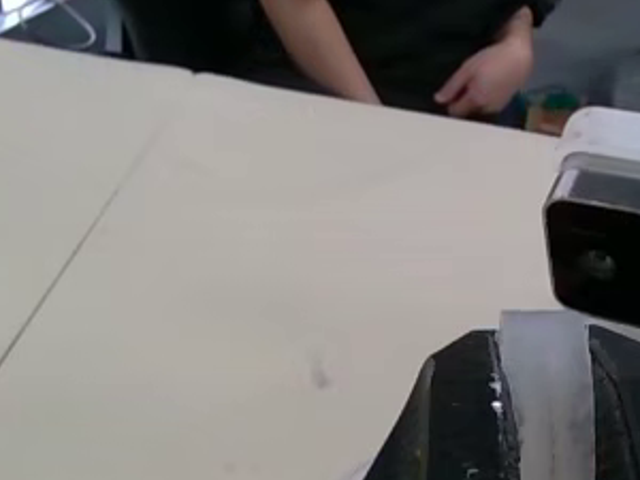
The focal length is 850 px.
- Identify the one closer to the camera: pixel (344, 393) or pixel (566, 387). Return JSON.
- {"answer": "pixel (566, 387)"}
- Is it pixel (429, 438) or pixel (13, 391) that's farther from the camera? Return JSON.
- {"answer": "pixel (13, 391)"}
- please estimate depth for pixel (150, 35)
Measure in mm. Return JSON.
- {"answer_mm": 1073}
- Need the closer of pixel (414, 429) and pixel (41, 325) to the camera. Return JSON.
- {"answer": "pixel (414, 429)"}
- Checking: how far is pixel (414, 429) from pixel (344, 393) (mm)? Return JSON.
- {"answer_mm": 333}
